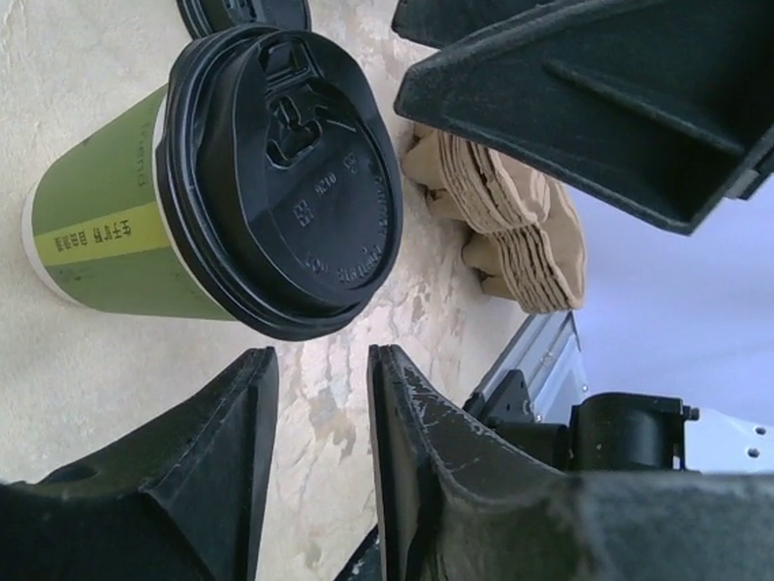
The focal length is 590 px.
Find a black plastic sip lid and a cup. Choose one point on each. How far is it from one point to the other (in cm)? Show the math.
Black plastic sip lid: at (280, 193), depth ≈ 15.2 cm
Cup: at (216, 214), depth ≈ 13.8 cm
Difference across the image ≈ 1.5 cm
Depth difference = 15.2 - 13.8 = 1.4 cm
Distance = √(difference across the image² + depth difference²) = √(1.5² + 1.4²) = 2.1 cm
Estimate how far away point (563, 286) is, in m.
0.458
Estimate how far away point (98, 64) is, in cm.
24.5
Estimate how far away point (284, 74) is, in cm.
15.7
